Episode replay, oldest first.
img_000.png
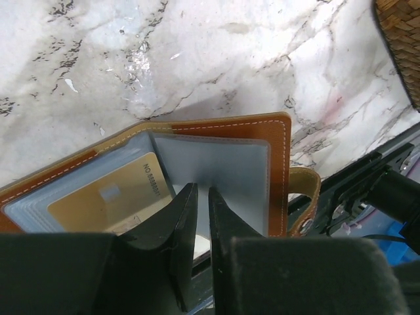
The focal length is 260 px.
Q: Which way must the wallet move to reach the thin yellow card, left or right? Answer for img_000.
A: left
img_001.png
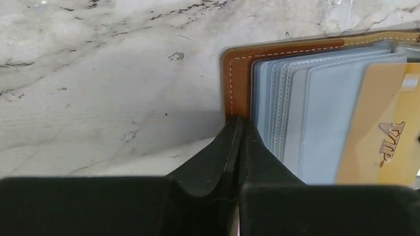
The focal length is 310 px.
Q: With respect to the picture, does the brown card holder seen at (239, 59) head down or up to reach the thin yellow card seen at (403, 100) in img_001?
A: down
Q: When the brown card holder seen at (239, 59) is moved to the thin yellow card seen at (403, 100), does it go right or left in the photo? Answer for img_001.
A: right
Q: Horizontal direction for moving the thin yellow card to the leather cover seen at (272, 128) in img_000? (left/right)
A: right
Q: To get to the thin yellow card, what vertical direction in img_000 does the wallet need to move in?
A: down
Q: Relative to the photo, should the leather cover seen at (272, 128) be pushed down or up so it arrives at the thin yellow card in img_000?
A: down
